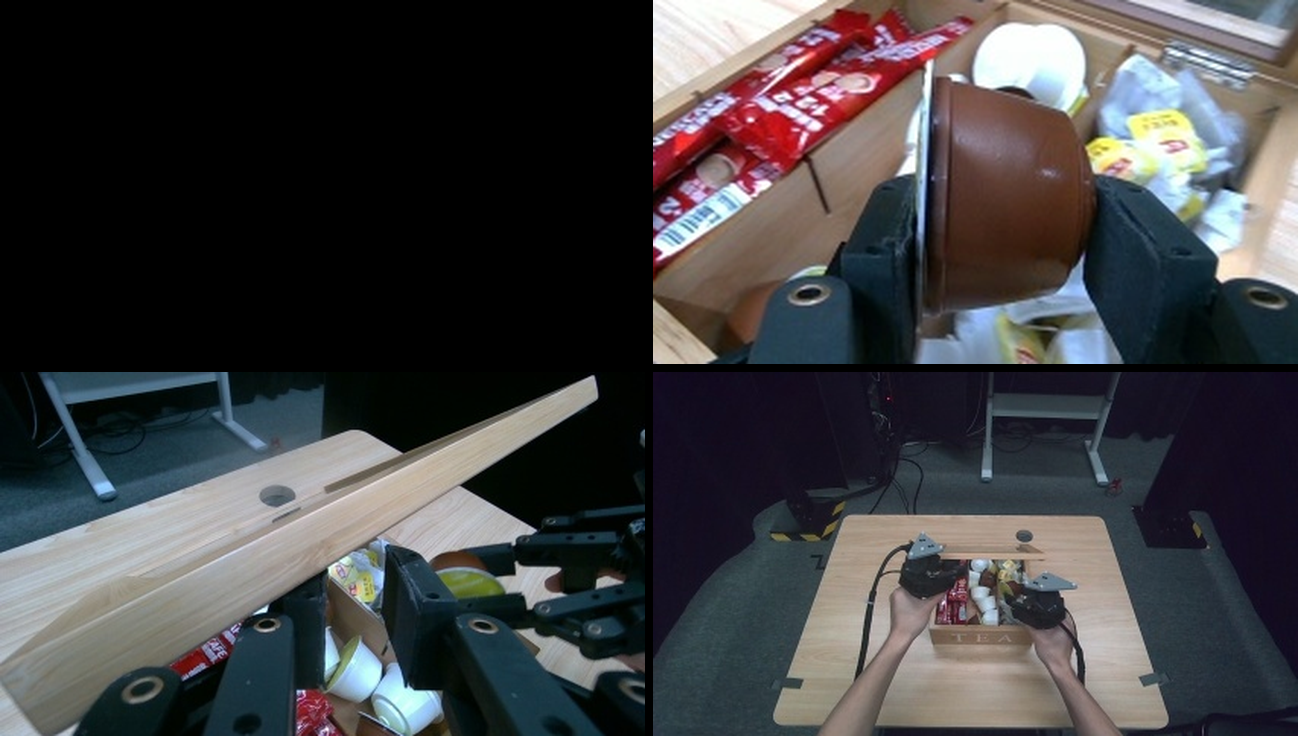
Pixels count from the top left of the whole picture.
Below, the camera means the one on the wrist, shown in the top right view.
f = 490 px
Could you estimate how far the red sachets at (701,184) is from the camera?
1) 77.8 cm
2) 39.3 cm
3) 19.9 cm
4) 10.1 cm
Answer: 3
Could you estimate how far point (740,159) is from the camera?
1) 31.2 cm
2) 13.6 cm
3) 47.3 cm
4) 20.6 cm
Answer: 4
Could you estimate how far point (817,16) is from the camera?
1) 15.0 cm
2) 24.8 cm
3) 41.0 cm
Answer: 2
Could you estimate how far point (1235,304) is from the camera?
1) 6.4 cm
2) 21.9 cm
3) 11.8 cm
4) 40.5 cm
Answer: 1
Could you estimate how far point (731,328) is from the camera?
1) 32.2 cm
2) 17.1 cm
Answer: 2
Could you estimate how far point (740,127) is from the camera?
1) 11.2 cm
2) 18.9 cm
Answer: 2
